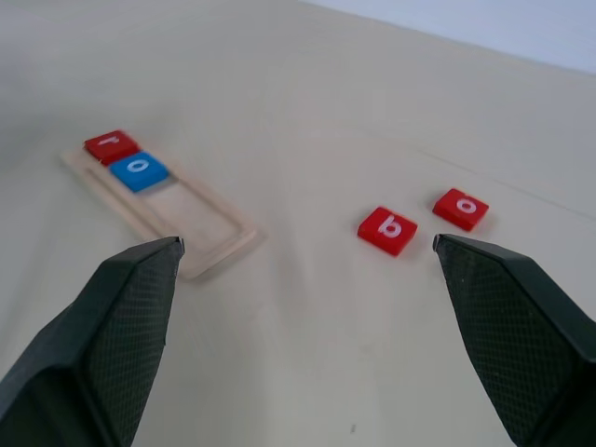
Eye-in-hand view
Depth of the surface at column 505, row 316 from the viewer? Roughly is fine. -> I'd estimate 7 cm.
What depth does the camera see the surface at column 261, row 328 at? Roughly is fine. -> Roughly 21 cm.
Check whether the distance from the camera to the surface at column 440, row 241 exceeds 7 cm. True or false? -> True.
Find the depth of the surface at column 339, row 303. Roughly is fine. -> Depth: 22 cm.
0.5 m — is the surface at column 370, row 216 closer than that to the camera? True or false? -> True.
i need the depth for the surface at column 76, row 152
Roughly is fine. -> Roughly 31 cm.
